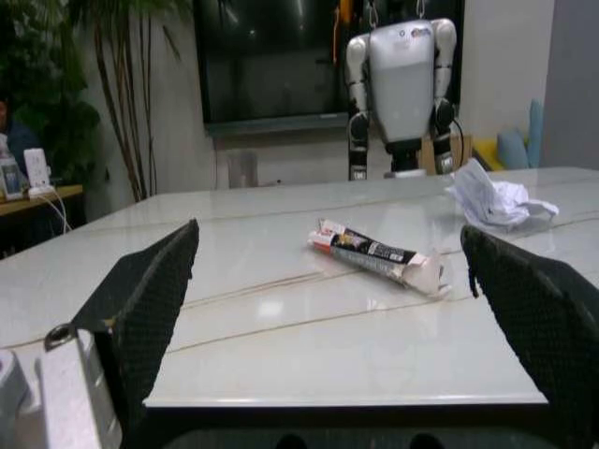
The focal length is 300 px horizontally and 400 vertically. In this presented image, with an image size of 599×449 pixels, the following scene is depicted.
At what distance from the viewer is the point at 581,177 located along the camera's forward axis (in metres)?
0.748

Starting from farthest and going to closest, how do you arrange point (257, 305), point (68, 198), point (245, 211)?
point (68, 198) → point (245, 211) → point (257, 305)

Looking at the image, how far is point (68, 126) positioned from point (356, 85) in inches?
87.91

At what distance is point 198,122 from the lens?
250.6 cm

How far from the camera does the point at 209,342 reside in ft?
0.881

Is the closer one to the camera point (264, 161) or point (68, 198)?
point (68, 198)

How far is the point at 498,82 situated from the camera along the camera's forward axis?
2.244 meters

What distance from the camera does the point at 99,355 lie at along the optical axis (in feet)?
0.226

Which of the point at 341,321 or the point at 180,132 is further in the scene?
the point at 180,132

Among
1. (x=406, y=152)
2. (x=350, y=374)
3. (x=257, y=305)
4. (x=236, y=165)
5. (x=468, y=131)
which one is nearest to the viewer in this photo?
(x=350, y=374)

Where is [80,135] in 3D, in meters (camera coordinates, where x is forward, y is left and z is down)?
(2.326, 1.673, -0.519)

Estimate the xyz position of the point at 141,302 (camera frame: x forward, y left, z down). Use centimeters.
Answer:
(7.9, 4.1, 1.5)

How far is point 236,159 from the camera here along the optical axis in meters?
1.995

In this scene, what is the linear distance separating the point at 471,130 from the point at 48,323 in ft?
8.655

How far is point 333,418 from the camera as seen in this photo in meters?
0.205

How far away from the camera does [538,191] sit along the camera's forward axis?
66.4 cm

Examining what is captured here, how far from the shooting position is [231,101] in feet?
7.691

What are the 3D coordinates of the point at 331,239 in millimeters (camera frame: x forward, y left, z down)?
(411, -47, 15)

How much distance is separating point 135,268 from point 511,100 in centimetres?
282.5

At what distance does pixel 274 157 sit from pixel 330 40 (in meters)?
0.794

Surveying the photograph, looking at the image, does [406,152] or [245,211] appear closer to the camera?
[245,211]

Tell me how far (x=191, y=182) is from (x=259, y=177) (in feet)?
1.950

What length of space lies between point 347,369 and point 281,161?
92.41 inches
